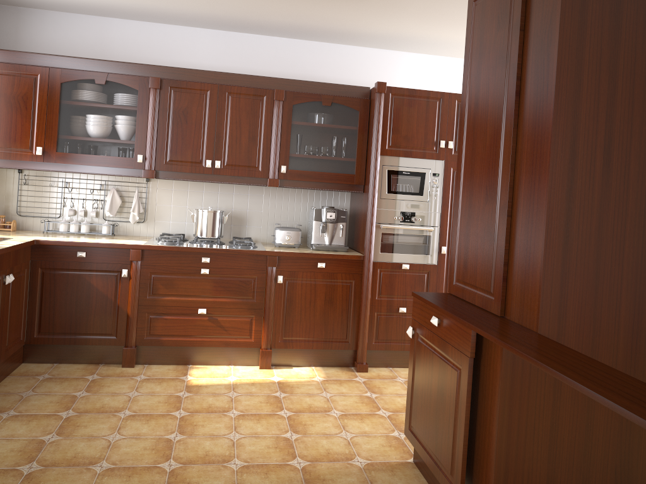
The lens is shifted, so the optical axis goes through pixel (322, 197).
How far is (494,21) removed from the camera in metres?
2.34

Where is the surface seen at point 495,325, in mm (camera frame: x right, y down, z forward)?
(613, 455, 1981)

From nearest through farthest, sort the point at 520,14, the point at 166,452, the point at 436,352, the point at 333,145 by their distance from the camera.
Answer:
the point at 520,14
the point at 436,352
the point at 166,452
the point at 333,145

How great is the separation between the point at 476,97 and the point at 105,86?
2527 mm

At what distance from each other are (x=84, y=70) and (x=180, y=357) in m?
2.04

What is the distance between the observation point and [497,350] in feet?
6.32

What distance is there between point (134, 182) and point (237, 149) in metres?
0.92

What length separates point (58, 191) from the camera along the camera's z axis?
415 cm

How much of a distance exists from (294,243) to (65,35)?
90.6 inches

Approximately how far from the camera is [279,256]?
3.86 m

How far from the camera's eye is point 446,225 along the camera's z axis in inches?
160

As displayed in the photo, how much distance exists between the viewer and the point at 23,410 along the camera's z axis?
2.89 m

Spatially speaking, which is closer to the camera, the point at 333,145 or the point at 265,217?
the point at 333,145

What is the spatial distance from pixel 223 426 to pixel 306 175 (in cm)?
180

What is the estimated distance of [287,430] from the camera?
286cm

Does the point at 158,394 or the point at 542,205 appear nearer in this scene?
the point at 542,205

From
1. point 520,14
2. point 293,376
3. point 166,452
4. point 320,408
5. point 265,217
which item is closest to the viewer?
point 520,14

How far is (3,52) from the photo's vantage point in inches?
144

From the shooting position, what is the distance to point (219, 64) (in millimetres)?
4342

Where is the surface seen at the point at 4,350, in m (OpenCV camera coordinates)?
(-1.85, 0.89, 3.23)

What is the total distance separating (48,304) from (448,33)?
3.29m

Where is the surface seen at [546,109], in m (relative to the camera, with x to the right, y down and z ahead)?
(0.78, -0.31, 1.95)

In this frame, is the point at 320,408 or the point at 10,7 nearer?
the point at 320,408
